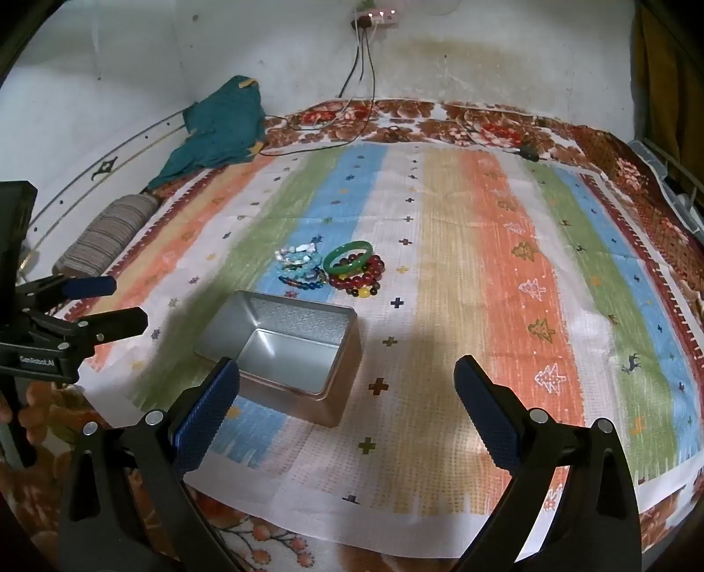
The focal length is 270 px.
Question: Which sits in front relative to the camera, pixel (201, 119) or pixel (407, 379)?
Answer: pixel (407, 379)

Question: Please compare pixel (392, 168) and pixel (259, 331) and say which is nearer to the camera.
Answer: pixel (259, 331)

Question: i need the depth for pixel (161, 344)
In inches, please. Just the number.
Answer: 12.1

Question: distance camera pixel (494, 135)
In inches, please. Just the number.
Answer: 27.0

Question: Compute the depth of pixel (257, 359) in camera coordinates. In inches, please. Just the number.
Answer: 11.2

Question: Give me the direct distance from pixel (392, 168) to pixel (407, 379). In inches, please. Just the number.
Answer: 19.8

